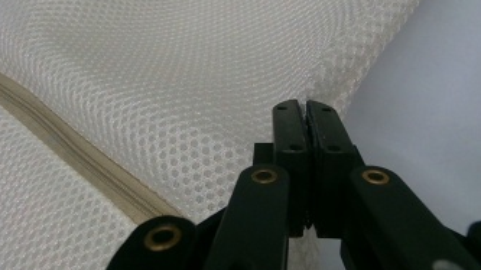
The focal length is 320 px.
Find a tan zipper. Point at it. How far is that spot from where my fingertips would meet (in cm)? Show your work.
Where the fingertips would meet: at (298, 133), depth ≈ 11.2 cm
Tan zipper: at (139, 202), depth ≈ 12.8 cm
Forward = object depth - fingertip depth = 12.8 - 11.2 = 1.6 cm
Right of the fingertips ≈ -6.4 cm
Down from the fingertips ≈ 2.9 cm
Distance = √(forward² + right² + down²) = √(1.6² + (-6.4)² + 2.9²) = 7.2 cm
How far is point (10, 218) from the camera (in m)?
0.143
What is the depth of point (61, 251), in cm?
12.4
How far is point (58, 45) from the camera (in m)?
0.184
